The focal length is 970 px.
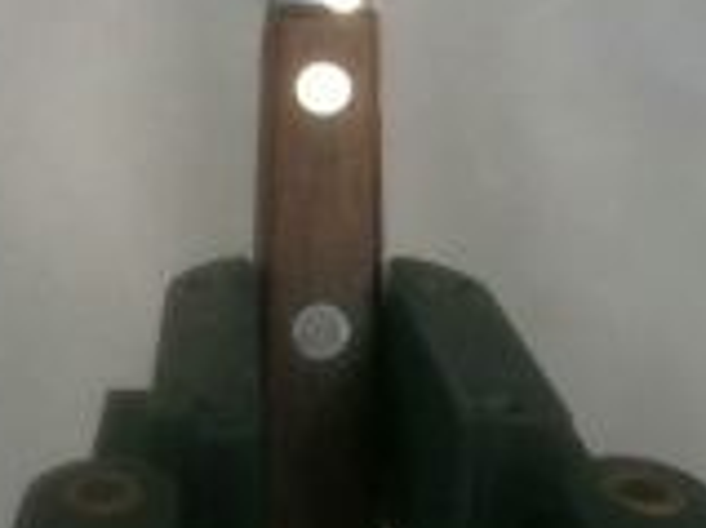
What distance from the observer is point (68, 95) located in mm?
151

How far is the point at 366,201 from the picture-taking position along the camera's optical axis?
0.294 feet

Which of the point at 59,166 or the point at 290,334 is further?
the point at 59,166

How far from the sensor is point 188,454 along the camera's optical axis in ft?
0.226

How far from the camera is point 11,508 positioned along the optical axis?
140mm

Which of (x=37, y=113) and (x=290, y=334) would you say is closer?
(x=290, y=334)

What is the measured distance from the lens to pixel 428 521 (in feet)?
0.252

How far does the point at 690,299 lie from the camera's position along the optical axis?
15.5 cm

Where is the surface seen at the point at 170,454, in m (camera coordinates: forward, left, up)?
(0.070, 0.013, -0.014)

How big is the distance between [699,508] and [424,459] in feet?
0.066

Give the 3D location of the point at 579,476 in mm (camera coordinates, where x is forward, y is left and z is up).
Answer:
(72, -16, -15)

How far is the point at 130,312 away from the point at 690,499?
0.096 m

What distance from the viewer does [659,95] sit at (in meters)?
0.160

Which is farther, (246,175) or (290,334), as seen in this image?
(246,175)

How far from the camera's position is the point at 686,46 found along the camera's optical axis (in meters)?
0.162

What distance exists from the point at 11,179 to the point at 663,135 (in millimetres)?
103
